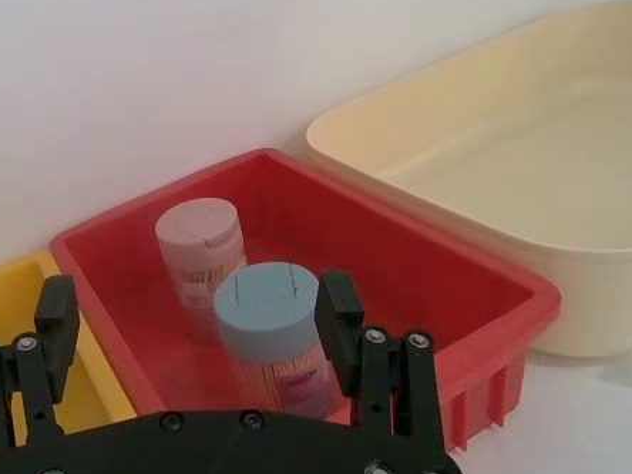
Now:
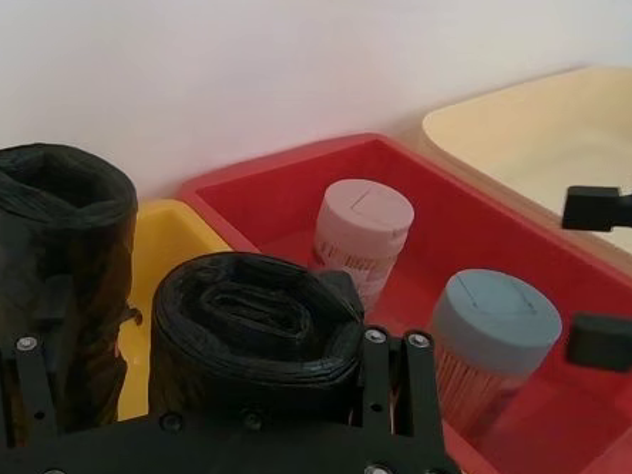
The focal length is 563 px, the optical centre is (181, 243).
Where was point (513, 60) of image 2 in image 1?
[427, 36]
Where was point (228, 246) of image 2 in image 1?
hidden
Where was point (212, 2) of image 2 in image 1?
[9, 84]
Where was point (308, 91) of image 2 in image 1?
[158, 129]
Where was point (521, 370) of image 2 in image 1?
[282, 356]
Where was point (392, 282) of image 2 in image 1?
hidden
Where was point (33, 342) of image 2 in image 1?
on the gripper
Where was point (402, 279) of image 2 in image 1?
hidden
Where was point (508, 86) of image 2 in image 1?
[437, 61]
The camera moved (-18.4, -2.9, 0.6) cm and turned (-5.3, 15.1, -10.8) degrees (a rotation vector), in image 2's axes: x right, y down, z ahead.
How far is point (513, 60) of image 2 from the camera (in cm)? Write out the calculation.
In image 1: (427, 36)
Lens distortion: small
Corrected for the turn = (427, 36) rotated by (5.3, -15.1, 10.8) degrees = (307, 30)
Shift in x = 307 - 513 = -206 px
Pixels from centre = 307 - 181 = 126 px
Depth = (focal length × move right - pixels from centre × move ahead) / shift = (563 × (-18.4) - 126 × 0.6) / (-206) = (-10359.2 - 75.6) / (-206) = -10434.8 / (-206) = 50.7 cm
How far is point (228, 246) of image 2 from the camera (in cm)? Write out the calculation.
In image 1: hidden, so can't triangulate
Estimated depth ≈ 31.0 cm
